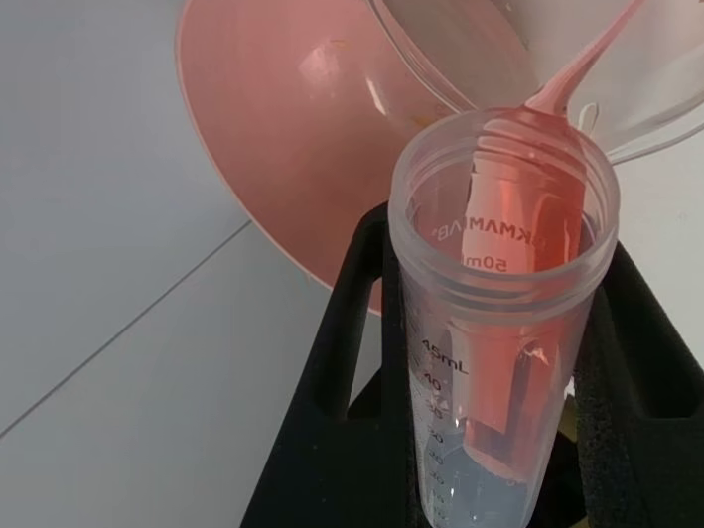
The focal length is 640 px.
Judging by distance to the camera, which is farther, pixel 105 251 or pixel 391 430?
pixel 105 251

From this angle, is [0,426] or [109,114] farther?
[0,426]

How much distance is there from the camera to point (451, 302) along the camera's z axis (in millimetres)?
93

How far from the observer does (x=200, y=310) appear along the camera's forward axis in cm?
47.0

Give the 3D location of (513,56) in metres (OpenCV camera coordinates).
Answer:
(0.055, -0.071, 0.212)

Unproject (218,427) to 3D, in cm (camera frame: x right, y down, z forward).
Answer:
(-11.4, 14.3, 58.5)

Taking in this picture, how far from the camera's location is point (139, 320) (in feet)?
1.375

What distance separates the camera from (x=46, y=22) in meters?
0.270

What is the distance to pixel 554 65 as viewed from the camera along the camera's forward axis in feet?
0.779

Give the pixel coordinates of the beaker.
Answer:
(437, 11)

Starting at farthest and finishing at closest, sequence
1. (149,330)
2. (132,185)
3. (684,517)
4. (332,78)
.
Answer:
(149,330), (132,185), (332,78), (684,517)

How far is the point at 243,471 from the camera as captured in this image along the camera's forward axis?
67.9 centimetres

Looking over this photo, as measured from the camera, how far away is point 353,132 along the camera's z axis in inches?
11.33

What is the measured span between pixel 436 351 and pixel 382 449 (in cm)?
3.0

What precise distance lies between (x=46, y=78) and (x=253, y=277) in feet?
0.806

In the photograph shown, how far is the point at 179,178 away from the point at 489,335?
12.46 inches

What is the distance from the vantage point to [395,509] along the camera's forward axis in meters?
0.068

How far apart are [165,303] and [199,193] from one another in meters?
0.079
